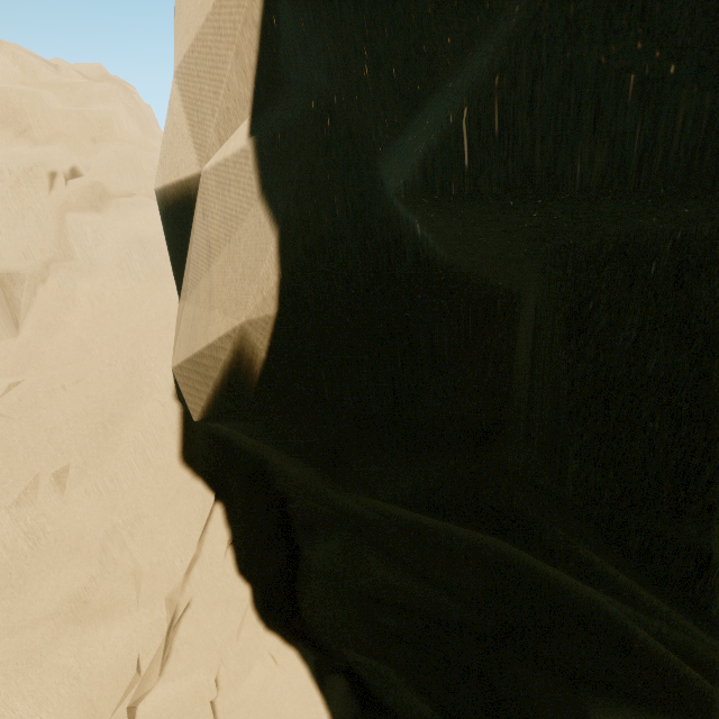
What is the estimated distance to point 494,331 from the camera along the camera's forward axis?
1.81 metres

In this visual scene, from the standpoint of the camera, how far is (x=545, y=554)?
195cm

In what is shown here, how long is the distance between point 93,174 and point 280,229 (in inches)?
263

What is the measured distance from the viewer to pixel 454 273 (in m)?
1.69

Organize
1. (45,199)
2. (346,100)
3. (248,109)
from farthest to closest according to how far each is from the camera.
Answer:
(45,199)
(248,109)
(346,100)

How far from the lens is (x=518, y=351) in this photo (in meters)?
1.63

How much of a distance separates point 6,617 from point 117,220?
5.70 metres

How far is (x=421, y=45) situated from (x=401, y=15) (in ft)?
0.39

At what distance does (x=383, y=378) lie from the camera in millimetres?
2289

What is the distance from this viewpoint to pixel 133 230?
6.03m

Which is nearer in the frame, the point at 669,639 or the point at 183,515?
the point at 669,639

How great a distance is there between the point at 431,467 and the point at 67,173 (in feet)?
24.5

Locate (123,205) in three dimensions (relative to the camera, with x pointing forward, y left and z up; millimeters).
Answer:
(6117, 4024, 2628)

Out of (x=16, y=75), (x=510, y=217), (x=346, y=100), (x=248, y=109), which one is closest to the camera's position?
(x=510, y=217)

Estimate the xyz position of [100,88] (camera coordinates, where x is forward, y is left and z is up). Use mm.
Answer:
(7117, 5127, 5371)

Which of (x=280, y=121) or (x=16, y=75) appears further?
(x=16, y=75)

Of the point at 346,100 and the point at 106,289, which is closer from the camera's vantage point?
the point at 346,100

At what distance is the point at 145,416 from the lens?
5438mm

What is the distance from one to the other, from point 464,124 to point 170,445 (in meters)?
6.06

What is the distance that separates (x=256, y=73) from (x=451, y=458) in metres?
2.51

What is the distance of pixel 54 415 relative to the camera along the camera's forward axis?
4848 mm

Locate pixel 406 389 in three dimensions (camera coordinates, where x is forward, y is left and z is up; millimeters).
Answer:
(2244, -291, -186)

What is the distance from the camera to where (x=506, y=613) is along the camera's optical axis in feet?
11.2
